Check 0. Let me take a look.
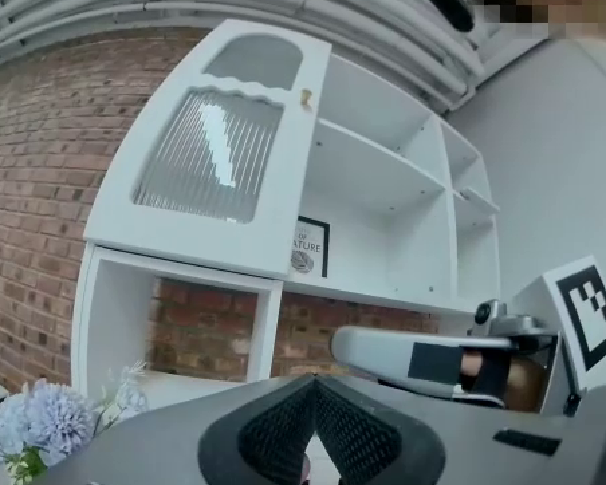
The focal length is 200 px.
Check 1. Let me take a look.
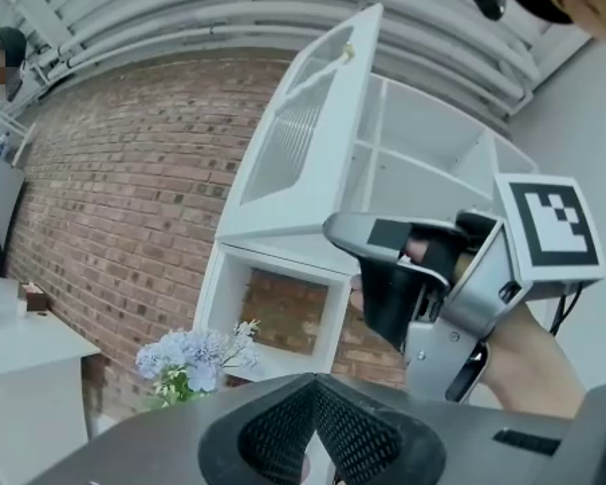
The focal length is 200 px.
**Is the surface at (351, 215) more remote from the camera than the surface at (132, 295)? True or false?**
false

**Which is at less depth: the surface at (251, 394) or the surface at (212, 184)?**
surface at (251, 394)

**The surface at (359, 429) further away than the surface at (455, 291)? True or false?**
false

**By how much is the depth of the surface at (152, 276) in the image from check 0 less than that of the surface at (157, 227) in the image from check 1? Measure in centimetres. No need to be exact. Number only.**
33

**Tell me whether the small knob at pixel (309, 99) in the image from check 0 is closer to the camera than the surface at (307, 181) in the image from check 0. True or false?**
true

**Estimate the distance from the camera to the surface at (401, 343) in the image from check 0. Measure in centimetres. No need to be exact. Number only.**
9

